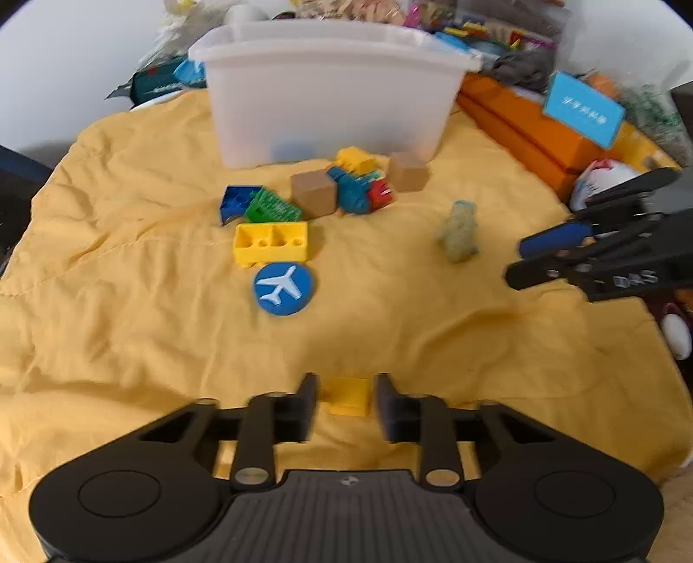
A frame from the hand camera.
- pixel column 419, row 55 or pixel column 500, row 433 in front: Pixel column 500, row 433
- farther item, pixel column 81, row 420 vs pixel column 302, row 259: Pixel column 302, row 259
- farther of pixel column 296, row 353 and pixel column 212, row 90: Pixel column 212, row 90
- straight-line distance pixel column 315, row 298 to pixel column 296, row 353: 4.1cm
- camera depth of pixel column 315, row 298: 20.8cm
